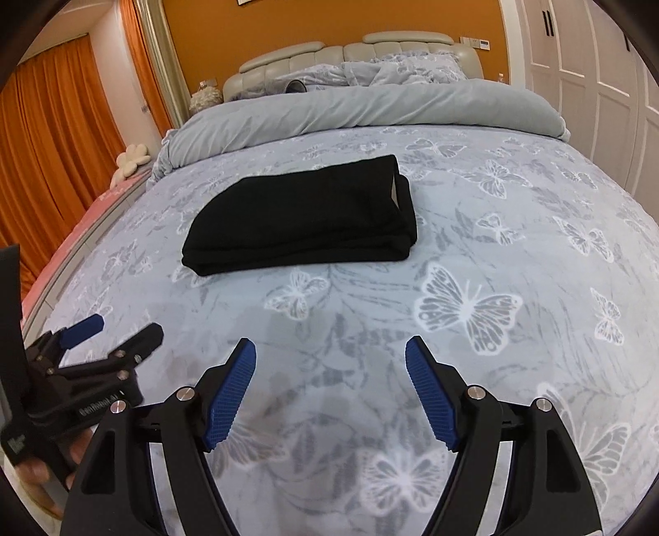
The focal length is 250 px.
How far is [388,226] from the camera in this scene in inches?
10.72

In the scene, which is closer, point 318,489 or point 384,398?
point 318,489

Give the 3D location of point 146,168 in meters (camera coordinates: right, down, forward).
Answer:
(-1.552, -0.922, 1.594)

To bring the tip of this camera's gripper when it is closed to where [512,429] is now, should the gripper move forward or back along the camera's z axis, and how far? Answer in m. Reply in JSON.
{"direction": "back", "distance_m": 0.069}

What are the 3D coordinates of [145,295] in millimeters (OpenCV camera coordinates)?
(-311, 29, 348)

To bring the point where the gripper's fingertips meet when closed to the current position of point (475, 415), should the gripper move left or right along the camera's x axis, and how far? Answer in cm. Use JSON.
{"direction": "right", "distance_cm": 4.5}

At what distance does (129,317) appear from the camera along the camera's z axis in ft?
1.04

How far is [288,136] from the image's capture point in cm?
81.5

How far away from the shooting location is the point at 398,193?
1.006 feet

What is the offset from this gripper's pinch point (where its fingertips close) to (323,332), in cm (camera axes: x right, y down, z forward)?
(-0.8, 1.6, 11.0)

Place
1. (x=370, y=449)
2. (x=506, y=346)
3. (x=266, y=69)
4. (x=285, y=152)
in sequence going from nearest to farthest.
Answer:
1. (x=370, y=449)
2. (x=506, y=346)
3. (x=285, y=152)
4. (x=266, y=69)

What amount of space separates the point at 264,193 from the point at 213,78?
2175 millimetres

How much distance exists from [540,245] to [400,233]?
199mm

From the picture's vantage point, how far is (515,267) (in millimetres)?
237

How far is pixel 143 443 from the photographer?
6.0 centimetres

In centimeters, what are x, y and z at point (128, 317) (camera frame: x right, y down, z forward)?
(-32.9, 6.6, 31.8)

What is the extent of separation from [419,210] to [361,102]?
0.60 meters

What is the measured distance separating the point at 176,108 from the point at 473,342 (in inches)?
93.54

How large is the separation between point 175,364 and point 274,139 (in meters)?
0.84

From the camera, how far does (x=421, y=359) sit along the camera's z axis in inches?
3.99

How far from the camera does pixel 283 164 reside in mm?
596

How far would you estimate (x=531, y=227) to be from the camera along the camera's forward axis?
27.5 cm

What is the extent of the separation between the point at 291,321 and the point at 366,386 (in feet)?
0.34

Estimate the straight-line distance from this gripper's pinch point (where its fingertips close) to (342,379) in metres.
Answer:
0.09

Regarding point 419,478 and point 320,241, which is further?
point 320,241

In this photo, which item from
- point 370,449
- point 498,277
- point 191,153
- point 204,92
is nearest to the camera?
point 370,449

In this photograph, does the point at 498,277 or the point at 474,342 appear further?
the point at 498,277
